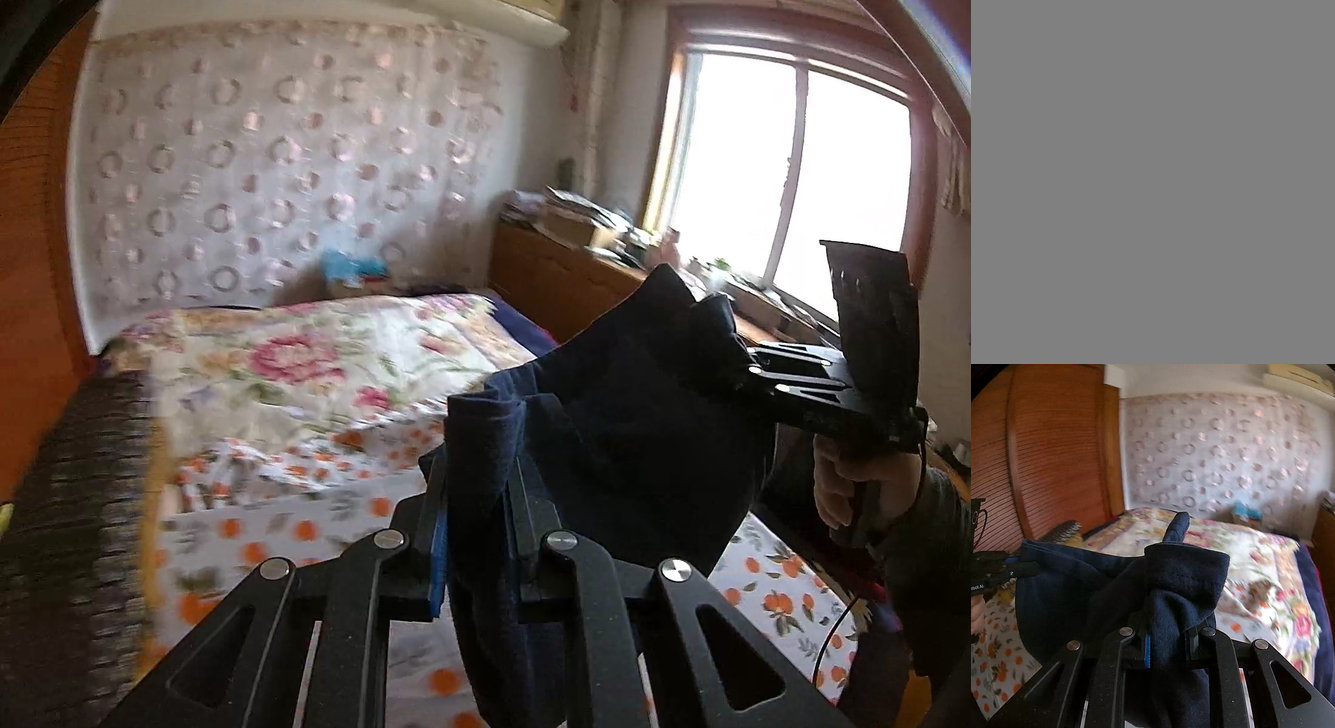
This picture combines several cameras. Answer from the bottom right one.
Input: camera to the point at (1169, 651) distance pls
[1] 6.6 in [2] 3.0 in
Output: 2
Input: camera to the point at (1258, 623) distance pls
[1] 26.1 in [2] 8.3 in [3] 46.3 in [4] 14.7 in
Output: 4
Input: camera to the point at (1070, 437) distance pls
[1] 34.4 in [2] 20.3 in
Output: 1
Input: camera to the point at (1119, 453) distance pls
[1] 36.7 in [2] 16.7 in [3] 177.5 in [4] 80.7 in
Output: 4
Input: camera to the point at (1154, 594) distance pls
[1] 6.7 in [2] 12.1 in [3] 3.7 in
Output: 3
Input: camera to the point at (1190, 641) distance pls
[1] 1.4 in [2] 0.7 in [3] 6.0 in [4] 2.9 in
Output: 4
